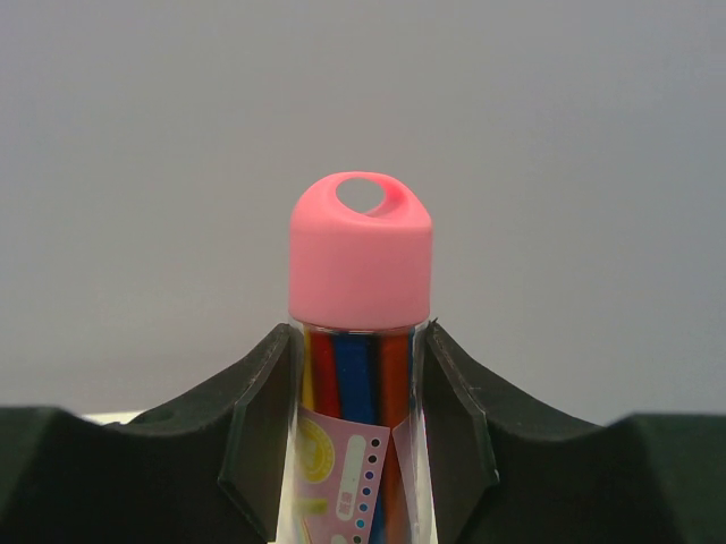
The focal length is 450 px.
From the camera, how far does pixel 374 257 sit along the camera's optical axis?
12.1cm

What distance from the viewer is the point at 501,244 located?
0.229m

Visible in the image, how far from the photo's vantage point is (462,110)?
8.24 inches

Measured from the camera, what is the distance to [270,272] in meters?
0.231

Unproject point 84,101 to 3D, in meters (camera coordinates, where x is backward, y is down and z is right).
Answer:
(-0.199, -0.079, -0.126)

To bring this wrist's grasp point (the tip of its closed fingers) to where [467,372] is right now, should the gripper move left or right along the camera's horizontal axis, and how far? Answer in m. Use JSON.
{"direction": "right", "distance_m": 0.025}

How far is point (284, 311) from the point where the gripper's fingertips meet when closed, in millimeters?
99

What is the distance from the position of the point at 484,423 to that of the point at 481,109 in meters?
0.176

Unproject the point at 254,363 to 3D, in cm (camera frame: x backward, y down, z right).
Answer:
(-10.6, 2.0, -2.6)

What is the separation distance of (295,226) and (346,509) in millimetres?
80

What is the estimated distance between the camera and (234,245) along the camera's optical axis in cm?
22.5

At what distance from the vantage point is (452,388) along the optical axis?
0.094m

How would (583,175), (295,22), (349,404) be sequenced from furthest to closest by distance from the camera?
(583,175)
(295,22)
(349,404)

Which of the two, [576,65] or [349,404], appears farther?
[576,65]

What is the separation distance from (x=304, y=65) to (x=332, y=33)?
18 millimetres

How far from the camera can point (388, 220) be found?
12.7cm

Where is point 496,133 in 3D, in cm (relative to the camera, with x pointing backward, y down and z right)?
(-21.3, -6.9, 6.4)

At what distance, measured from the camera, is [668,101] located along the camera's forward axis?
0.691 feet

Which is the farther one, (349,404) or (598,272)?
(598,272)

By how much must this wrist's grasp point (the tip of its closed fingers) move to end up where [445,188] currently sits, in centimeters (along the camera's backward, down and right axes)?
(-7.1, -6.3, 4.2)

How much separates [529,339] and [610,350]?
0.052m

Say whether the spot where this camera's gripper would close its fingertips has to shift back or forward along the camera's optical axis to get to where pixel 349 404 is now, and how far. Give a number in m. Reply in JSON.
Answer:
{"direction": "back", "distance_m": 0.029}

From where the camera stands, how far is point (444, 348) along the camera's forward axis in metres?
0.117

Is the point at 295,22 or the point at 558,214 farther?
the point at 558,214

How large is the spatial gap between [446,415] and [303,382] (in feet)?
0.142

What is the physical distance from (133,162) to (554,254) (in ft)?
0.705

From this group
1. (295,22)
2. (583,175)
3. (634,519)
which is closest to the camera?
(634,519)
